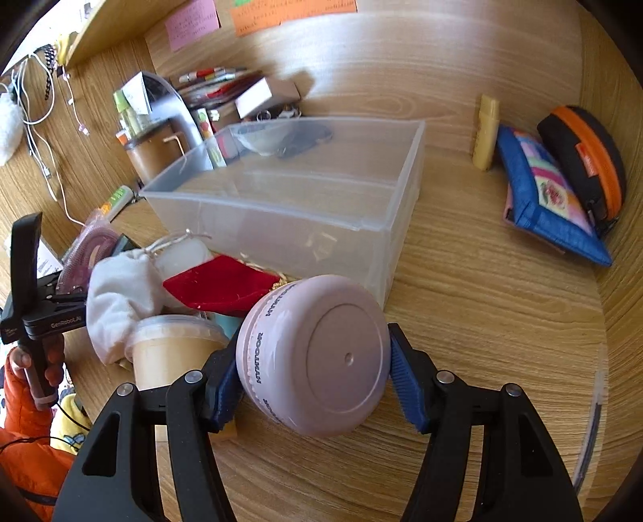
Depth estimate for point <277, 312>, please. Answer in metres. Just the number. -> 0.080
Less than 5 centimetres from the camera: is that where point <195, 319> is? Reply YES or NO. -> NO.
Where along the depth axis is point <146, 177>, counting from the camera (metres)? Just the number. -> 0.322
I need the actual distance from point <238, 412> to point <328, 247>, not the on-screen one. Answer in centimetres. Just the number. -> 11.9
